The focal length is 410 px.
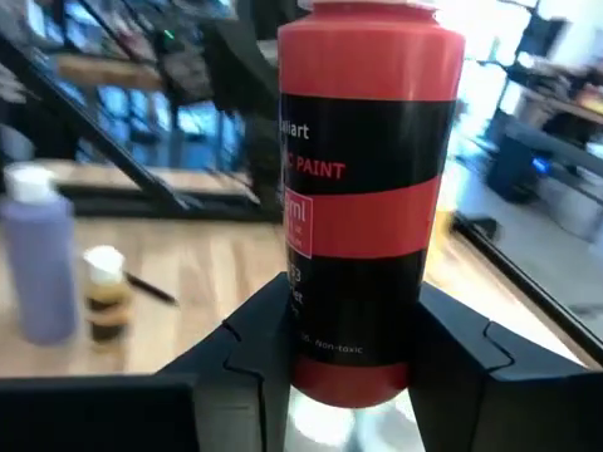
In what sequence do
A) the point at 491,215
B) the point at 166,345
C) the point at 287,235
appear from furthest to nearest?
1. the point at 491,215
2. the point at 166,345
3. the point at 287,235

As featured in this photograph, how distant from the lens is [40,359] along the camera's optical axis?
1.209 feet

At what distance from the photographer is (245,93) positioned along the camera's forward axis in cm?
25.6

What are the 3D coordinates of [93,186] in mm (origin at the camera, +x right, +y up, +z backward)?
(-313, 60, -624)

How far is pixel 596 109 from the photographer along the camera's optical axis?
2993 mm

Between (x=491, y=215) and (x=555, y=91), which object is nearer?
(x=491, y=215)

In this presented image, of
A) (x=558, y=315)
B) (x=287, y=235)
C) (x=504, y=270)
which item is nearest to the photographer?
(x=287, y=235)

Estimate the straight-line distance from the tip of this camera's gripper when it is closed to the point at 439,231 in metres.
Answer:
0.433

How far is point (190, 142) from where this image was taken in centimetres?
262.3

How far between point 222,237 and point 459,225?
428 millimetres

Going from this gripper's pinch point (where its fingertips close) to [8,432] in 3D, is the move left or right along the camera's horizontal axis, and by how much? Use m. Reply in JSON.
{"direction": "left", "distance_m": 0.039}

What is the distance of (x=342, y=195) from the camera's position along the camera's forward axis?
0.237 feet

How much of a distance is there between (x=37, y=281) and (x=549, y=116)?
4.022 m

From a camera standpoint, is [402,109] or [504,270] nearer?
[402,109]

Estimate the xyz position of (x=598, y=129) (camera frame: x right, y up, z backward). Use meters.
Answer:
(2.344, 0.759, -3.129)

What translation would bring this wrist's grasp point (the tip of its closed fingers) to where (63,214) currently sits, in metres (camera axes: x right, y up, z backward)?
(-0.208, 0.027, -0.229)

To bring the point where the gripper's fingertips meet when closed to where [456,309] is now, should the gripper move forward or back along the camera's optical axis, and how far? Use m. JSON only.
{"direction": "back", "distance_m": 0.028}

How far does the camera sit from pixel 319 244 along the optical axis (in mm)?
77

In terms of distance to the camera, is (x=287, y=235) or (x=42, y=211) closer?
(x=287, y=235)

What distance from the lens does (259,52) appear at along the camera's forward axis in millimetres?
242

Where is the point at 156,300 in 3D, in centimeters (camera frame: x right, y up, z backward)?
(-16.1, -8.3, -45.9)

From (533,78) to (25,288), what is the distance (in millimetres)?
4229

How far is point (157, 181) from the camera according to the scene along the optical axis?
58.3cm

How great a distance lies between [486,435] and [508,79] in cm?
439.7

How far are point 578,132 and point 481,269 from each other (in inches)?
133.47

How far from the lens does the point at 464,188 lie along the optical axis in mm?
3475

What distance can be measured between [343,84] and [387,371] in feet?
0.193
